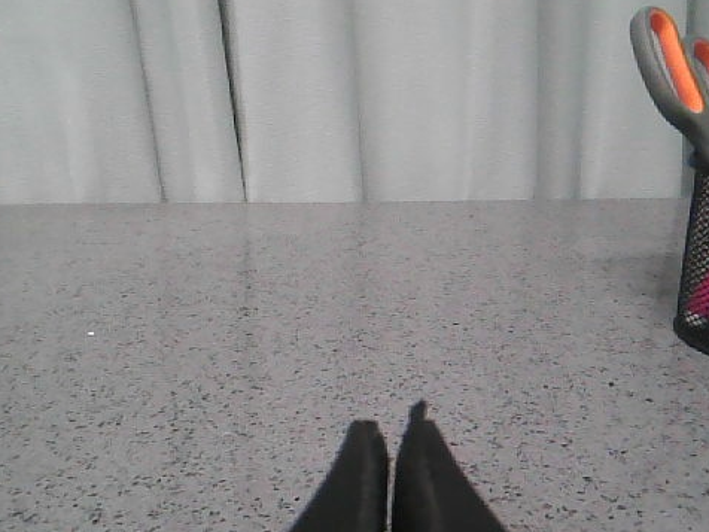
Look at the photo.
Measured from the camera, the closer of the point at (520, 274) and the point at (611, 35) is the point at (520, 274).
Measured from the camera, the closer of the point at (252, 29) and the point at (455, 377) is the point at (455, 377).
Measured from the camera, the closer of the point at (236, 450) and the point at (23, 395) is the point at (236, 450).
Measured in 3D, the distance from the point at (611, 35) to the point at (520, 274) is 26 centimeters.
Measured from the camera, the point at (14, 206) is 67 centimeters away.
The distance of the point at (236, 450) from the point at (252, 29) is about 41 centimeters.
